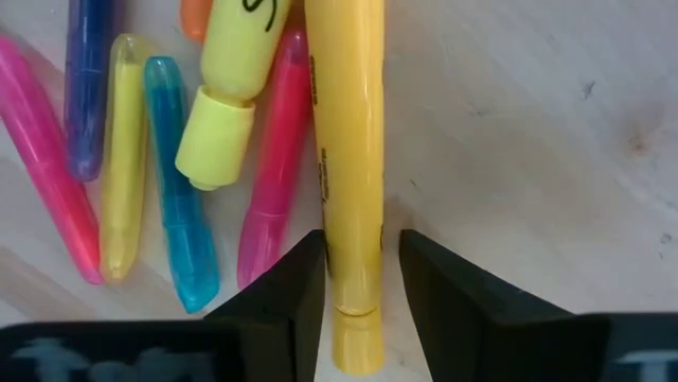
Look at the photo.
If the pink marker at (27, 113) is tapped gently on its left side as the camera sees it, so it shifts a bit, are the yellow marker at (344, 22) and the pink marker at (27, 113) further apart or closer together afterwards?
Closer together.
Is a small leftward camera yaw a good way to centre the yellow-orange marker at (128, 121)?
Yes.
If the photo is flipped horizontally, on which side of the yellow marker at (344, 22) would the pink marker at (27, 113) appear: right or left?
Right.
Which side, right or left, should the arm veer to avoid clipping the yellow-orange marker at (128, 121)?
Right.
